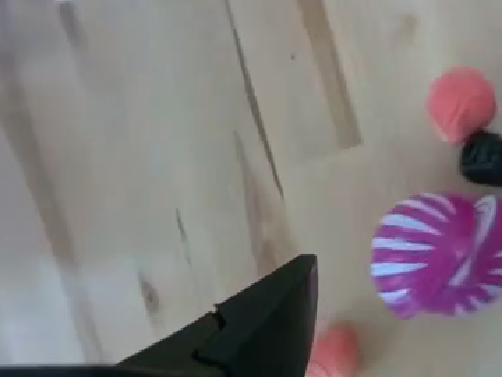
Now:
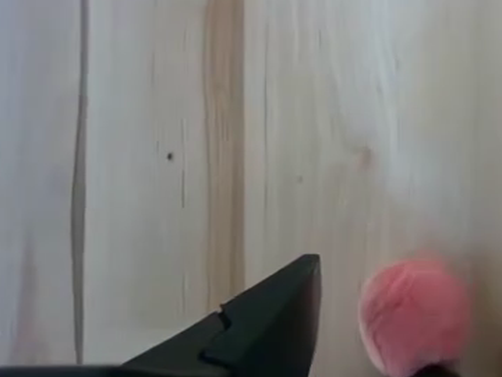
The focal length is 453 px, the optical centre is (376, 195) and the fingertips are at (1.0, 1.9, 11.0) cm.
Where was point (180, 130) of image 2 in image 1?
[294, 39]
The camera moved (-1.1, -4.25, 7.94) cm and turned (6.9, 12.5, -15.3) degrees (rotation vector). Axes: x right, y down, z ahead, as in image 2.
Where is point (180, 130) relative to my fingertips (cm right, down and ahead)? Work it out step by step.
Same point in image 1: (294, 39)
Lens distortion: small
Corrected for the turn = (294, 39) rotated by (-6.9, -12.5, 15.3) degrees = (231, 61)
Disparity in y = 61 - 130 = -69 px
Pixels from centre = 61 - 195 = -134 px
Depth = (focal length * move down - pixels from centre * move ahead) / disparity = (453 * (-4.25) - (-134) * 7.94) / (-69) = (-1925.25 - (-1063.96)) / (-69) = -861.29 / (-69) = 12.5 cm
Right of the camera = (x - centre x) * depth / focal length = (180 - 376) * 12.5 / 453 = -5.4 cm
Down from the camera = (y - centre y) * depth / focal length = (130 - 195) * 12.5 / 453 = -1.8 cm
Offset = (right, down, depth) - fingertips = (-5.4, -1.8, 12.5) - (1.0, 1.9, 11.0) = (-6.4, -3.7, 1.5) cm
Would closing now pinch that exact spot? no
